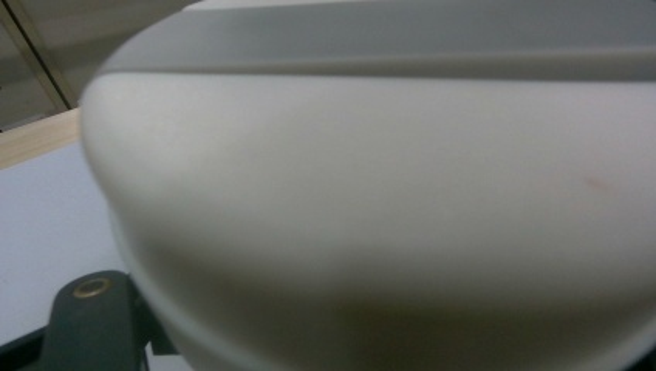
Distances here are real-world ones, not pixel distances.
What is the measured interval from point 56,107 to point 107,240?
131.1 cm

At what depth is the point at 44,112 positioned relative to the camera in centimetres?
112.7

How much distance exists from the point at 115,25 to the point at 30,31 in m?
0.236

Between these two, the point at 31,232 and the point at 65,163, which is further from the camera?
the point at 65,163

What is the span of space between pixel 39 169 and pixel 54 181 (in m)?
0.021

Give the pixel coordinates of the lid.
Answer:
[372, 192]

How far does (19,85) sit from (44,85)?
6.0 cm

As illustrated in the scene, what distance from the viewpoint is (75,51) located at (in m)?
1.109

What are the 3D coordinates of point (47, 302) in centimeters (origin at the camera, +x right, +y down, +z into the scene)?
(-12.0, 5.0, 14.2)

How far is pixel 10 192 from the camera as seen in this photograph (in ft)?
0.634

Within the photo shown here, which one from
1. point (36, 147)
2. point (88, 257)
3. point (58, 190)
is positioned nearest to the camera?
point (88, 257)

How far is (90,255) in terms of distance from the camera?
0.159m

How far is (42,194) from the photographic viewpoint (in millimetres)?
191

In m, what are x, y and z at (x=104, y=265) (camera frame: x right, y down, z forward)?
(-0.104, 0.037, 0.155)

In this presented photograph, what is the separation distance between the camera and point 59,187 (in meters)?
0.196

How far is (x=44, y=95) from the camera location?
3.631 ft

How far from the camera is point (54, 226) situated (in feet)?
0.570

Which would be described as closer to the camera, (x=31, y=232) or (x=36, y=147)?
(x=31, y=232)
